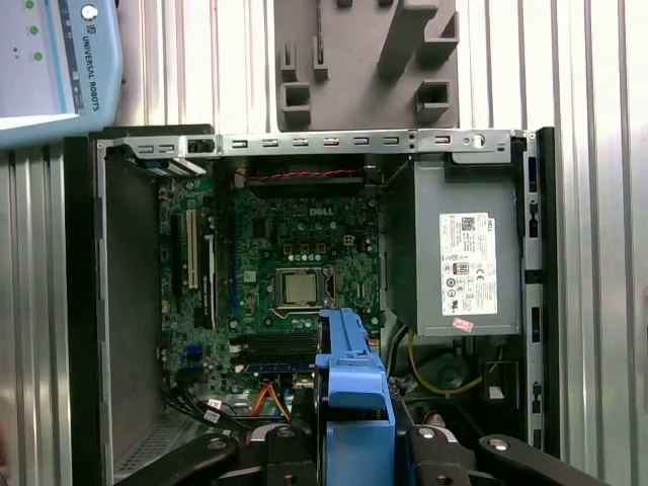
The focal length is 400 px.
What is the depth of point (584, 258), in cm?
46.2
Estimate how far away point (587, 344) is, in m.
0.462
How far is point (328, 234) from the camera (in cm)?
44.5
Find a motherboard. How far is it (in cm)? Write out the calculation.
Position in the image: (253, 263)
Opposite edges: (161, 285), (379, 282)
Span in the image = √((379 − 161)² + (285 − 282)²) = 218 px
Actual span ≈ 24.2 cm
Distance = focal length × actual span ÷ span in the image = 400 × 24.2 ÷ 218 = 44.4 cm
